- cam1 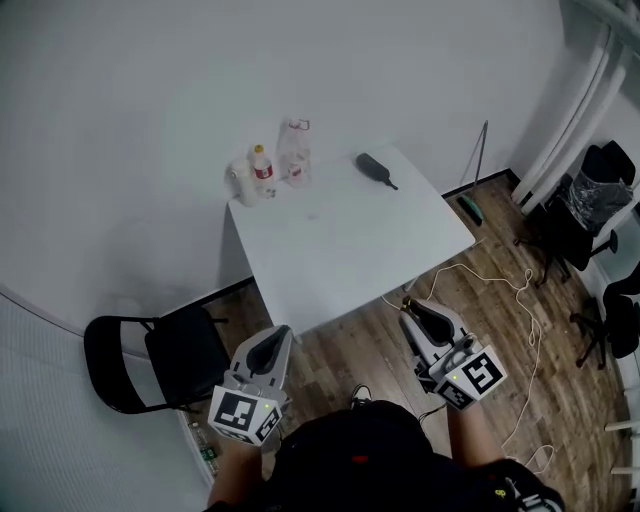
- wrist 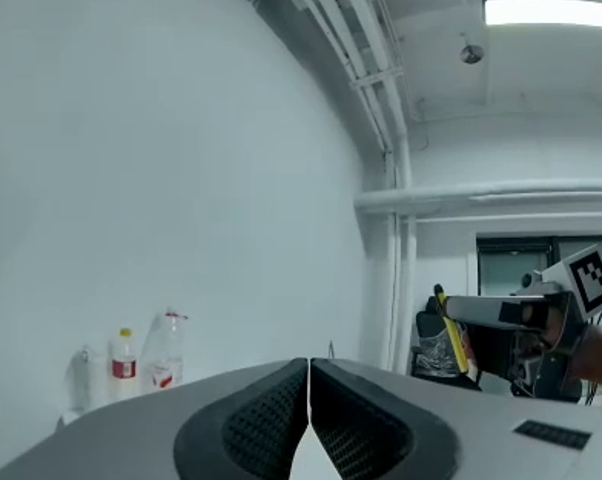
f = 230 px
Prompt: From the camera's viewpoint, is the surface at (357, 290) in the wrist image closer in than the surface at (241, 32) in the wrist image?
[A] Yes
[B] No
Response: B

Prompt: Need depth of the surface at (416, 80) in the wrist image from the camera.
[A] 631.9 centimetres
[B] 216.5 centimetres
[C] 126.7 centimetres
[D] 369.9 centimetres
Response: B

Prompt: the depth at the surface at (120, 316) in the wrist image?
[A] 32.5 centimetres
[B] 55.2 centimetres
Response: B

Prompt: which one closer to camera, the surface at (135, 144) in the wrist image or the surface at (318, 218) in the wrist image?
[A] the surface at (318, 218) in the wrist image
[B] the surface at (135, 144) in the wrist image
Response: B

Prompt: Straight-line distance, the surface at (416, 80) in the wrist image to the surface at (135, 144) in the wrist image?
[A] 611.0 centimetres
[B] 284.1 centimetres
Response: B

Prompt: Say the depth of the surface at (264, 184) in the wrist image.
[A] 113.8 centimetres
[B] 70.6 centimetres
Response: A

